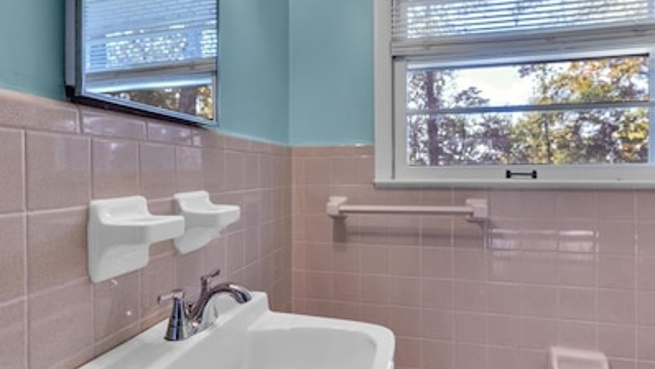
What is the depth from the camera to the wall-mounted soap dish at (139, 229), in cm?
72.0
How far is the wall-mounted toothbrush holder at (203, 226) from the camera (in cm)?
96.7
